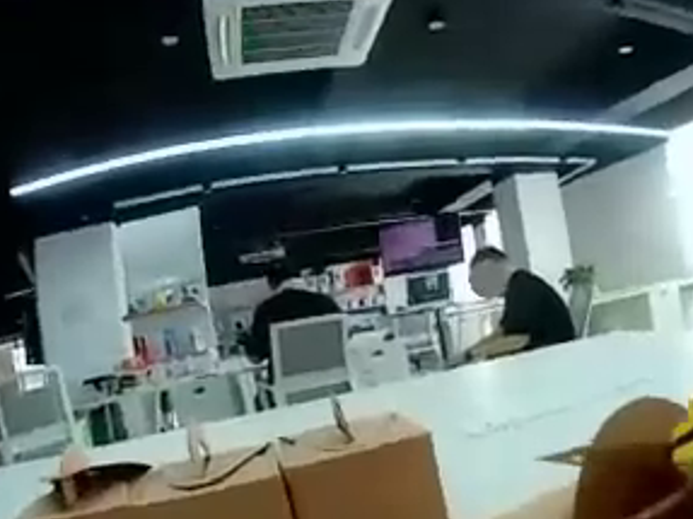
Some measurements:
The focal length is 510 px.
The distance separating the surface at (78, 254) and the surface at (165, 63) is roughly 2.7 metres.
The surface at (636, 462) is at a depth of 0.1 metres.
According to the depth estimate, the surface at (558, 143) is 5.1 metres from the camera.
